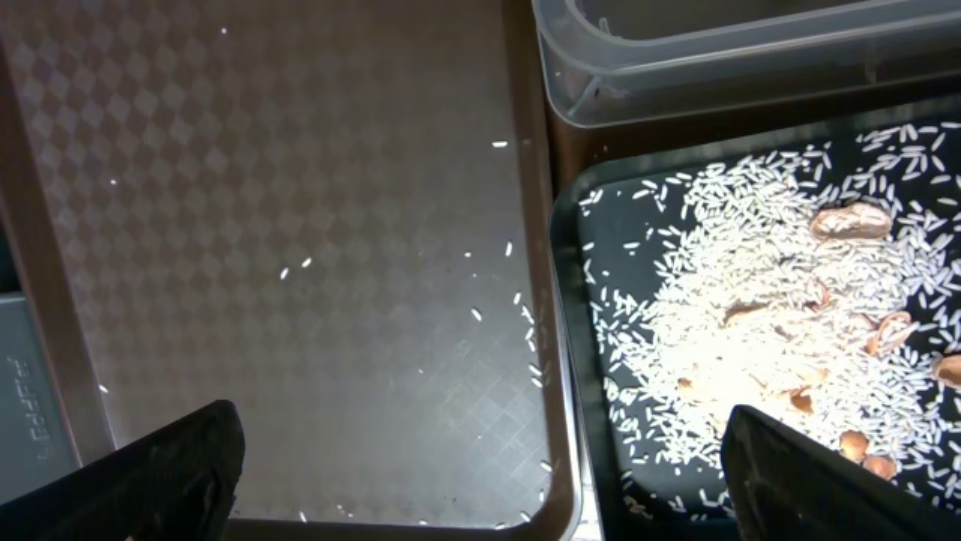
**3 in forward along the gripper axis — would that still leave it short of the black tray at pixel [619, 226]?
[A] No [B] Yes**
[B]

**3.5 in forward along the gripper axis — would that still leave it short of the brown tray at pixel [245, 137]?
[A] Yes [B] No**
[A]

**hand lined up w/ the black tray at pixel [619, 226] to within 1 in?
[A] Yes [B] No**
[B]

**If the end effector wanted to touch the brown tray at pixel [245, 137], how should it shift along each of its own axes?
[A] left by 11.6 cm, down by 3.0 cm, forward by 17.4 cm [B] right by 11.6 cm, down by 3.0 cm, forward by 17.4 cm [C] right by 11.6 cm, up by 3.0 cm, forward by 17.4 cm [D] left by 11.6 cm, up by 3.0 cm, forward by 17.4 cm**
[D]

